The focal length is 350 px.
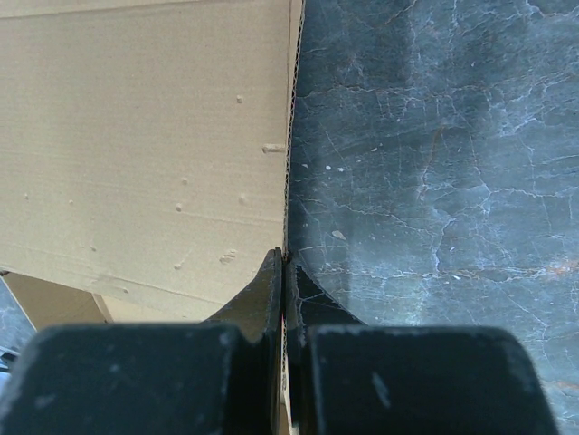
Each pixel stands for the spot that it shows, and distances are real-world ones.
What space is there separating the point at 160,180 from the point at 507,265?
206mm

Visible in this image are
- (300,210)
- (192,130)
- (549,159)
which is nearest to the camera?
(549,159)

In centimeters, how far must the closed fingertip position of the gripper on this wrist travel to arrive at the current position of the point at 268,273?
3.7

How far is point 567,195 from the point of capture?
0.167 m

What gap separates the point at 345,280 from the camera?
24.5 cm

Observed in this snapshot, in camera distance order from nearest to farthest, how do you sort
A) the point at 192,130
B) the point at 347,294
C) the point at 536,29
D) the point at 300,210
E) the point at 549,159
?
the point at 536,29
the point at 549,159
the point at 192,130
the point at 300,210
the point at 347,294

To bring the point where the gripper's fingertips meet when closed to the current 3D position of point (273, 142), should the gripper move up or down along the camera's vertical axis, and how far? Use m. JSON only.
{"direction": "up", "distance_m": 0.056}

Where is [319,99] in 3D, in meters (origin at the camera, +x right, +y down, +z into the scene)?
(0.016, -0.062, 0.183)

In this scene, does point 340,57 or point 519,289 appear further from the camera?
point 519,289

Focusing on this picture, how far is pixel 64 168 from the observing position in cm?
23.5

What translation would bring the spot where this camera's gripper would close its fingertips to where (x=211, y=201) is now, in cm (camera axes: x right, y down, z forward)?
(-4.3, -2.7, 5.2)

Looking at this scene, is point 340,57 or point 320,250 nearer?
point 340,57

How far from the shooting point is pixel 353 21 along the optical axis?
6.24 inches

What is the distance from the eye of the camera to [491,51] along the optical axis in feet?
0.482

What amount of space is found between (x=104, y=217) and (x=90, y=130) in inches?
2.21

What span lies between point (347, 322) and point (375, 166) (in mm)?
127

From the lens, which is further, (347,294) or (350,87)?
(347,294)

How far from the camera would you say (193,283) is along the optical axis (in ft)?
0.732

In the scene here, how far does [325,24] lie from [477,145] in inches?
3.62

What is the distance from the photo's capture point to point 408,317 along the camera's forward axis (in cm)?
24.4

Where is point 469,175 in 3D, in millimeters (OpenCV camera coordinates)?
(91, -22, 178)

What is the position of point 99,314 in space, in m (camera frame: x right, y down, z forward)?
(-0.206, 0.104, 0.380)

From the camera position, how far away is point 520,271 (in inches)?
7.73

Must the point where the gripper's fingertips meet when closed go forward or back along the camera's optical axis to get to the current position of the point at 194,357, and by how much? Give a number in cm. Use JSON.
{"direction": "back", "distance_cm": 11.7}

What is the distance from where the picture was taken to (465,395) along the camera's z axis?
0.030m

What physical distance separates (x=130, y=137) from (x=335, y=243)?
14.1 cm

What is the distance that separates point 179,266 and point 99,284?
0.078 meters
